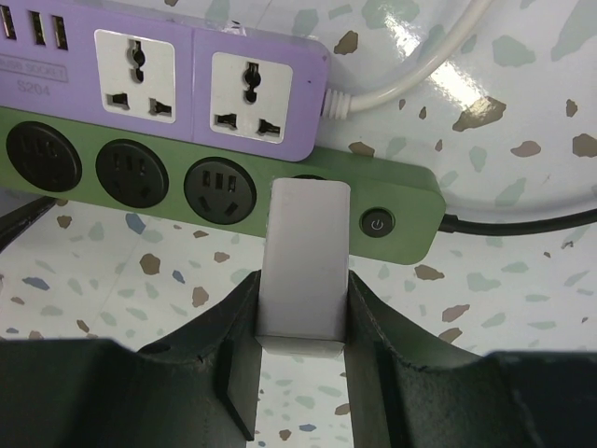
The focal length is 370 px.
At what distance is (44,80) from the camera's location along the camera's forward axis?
0.160m

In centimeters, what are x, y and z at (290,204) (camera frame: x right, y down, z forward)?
(-0.6, -0.9, 13.6)

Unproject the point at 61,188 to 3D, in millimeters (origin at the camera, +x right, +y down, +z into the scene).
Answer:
(-127, -22, 188)

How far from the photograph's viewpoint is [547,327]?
0.248m

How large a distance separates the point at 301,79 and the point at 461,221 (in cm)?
11.3

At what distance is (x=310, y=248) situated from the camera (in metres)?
0.129

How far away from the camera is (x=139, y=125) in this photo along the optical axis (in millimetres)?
167

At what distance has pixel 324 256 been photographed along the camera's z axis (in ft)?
0.420

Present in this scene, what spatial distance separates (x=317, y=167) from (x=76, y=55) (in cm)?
11.3

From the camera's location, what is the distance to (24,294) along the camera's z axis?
0.910 ft

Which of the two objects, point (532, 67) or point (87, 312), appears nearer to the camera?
point (532, 67)

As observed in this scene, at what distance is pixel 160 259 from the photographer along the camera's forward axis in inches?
9.71

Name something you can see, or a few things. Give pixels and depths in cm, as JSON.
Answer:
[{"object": "plug", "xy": [303, 233], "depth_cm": 13.2}]

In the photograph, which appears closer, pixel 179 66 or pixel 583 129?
pixel 179 66

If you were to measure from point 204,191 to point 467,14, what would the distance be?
0.453ft

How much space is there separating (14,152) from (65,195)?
1.16 inches

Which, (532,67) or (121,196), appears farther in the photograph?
(121,196)

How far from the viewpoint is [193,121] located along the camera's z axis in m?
0.164
